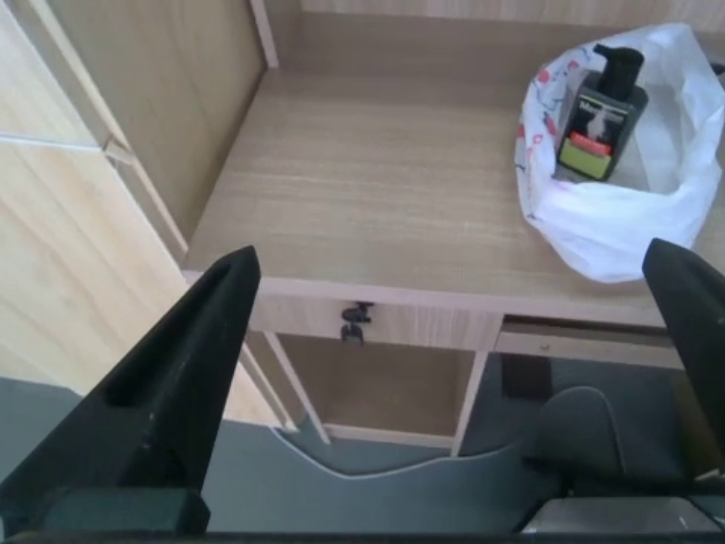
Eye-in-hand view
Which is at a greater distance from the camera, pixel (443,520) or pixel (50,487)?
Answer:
pixel (443,520)
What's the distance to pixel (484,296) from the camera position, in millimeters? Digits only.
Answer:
443
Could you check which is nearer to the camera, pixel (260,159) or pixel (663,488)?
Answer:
pixel (260,159)
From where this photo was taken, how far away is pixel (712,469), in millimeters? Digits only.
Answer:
908
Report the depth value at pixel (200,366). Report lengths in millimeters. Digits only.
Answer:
95
